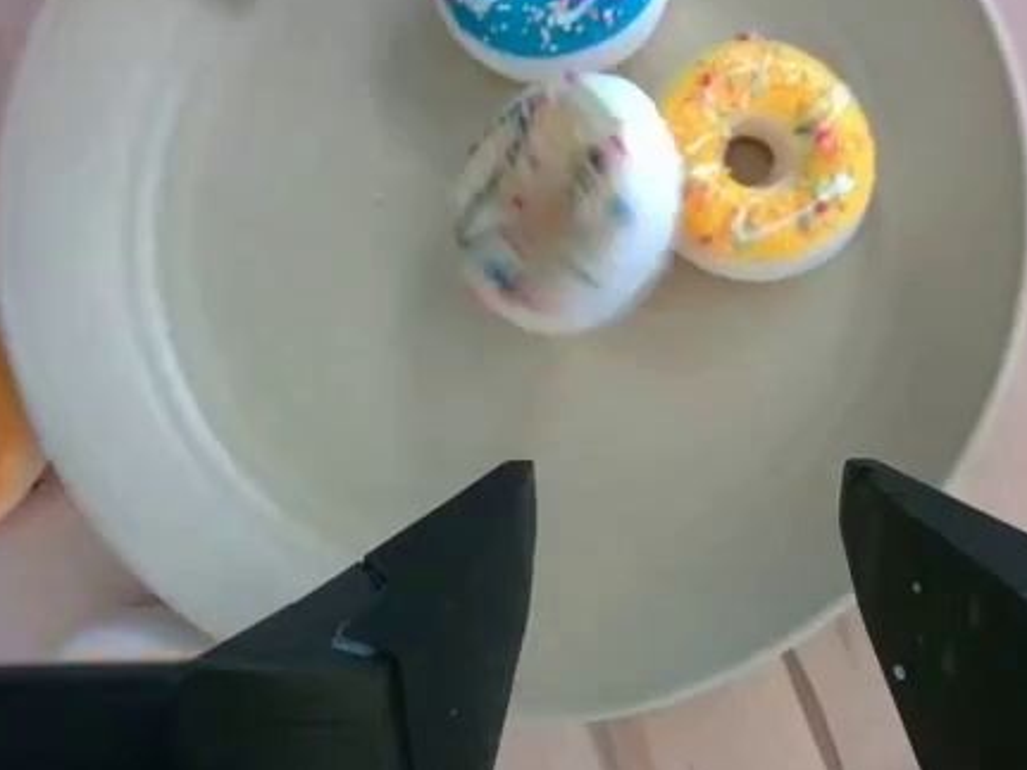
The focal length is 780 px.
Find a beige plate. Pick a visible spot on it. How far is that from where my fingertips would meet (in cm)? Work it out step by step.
Where the fingertips would meet: at (706, 500), depth ≈ 10.9 cm
Beige plate: at (187, 375), depth ≈ 15.9 cm
Ahead = object depth − fingertip depth = 15.9 − 10.9 = 5.0 cm
Right of the fingertips ≈ -10.2 cm
Down from the fingertips ≈ -1.7 cm
Total distance = √(ahead² + right² + down²) = √(5.0² + (-10.2)² + (-1.7)²) = 11.5 cm
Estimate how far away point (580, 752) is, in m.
0.16
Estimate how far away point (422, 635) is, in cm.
6.4
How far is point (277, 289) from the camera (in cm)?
16.6
